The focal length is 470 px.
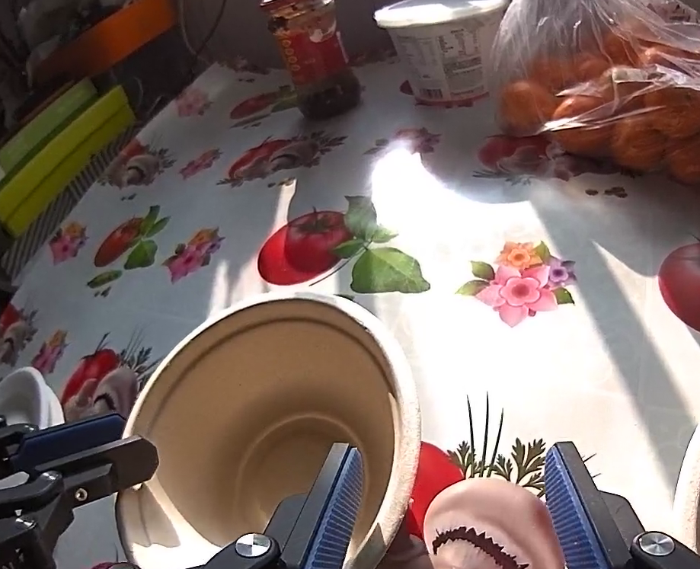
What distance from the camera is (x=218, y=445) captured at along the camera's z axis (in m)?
0.198

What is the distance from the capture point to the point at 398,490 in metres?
0.121

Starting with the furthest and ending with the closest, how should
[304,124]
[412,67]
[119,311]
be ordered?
[304,124] > [412,67] > [119,311]

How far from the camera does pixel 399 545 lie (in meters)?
0.156

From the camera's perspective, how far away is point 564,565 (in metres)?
0.127

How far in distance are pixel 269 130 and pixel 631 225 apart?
37.7 centimetres

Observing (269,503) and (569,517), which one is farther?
(269,503)

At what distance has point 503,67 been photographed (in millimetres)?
293

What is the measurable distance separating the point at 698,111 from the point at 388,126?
10.00 inches

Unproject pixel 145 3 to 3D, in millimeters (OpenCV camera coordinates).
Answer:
(-362, -463, 622)

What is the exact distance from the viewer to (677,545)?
59mm

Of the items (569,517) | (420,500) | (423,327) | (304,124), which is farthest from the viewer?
(304,124)

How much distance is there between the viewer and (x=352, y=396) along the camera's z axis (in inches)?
7.15

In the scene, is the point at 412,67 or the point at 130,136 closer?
the point at 412,67

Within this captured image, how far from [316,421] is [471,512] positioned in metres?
0.078

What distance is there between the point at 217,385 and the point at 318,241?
0.131 metres

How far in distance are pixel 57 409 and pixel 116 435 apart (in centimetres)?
12.9

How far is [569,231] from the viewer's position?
0.770 ft

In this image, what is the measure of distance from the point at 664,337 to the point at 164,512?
227 mm

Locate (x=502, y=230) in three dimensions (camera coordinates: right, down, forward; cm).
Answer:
(8.5, -3.2, 25.3)

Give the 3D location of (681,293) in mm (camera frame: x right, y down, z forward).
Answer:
(156, 1, 182)

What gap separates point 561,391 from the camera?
0.174m

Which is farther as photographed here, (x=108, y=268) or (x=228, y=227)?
(x=108, y=268)
